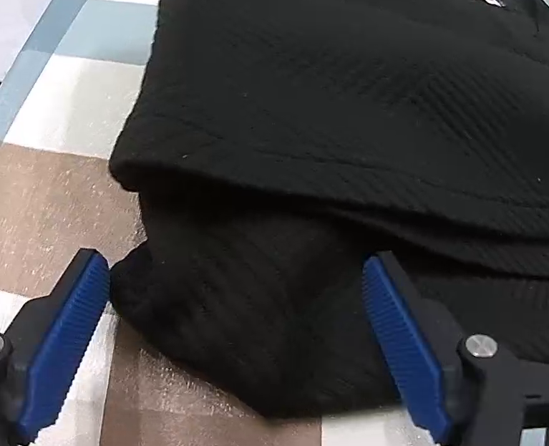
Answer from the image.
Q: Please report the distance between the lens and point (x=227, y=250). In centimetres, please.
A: Roughly 14.6 centimetres.
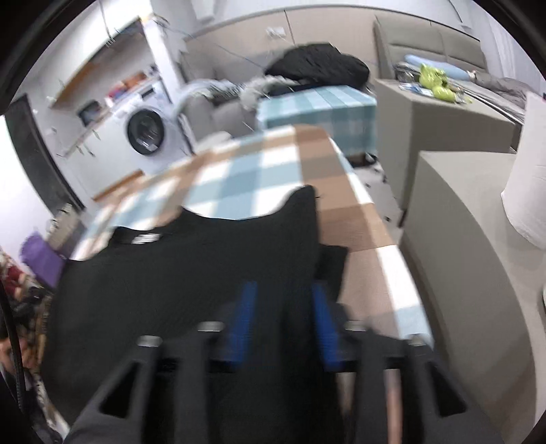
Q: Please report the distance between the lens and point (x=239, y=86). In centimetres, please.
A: Roughly 135.1 centimetres.
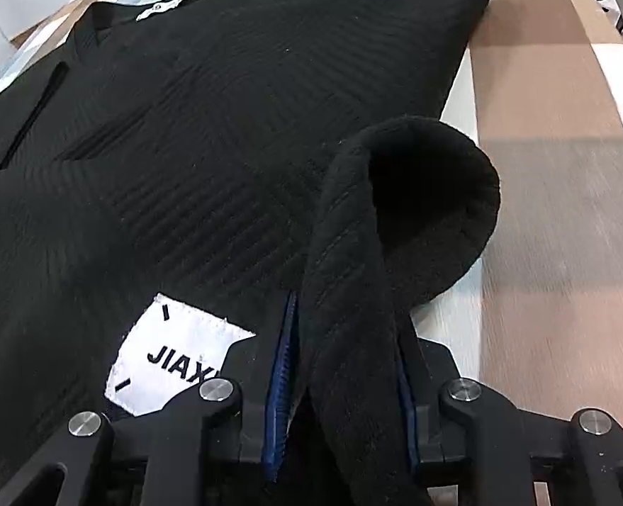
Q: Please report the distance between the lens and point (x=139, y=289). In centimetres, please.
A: Roughly 16.5 centimetres.
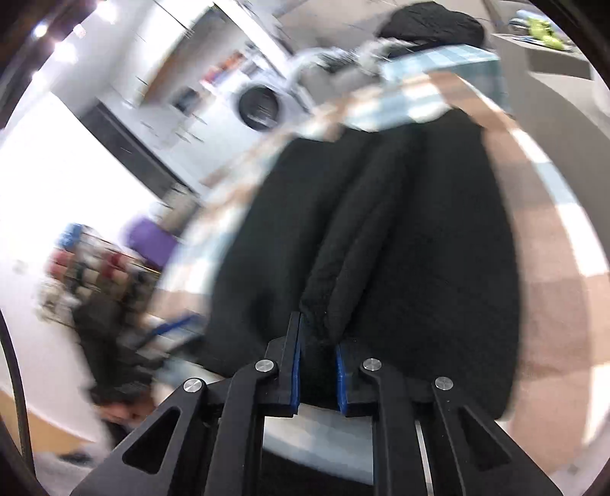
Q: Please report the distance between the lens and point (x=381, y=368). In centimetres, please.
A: Roughly 7.5 centimetres.
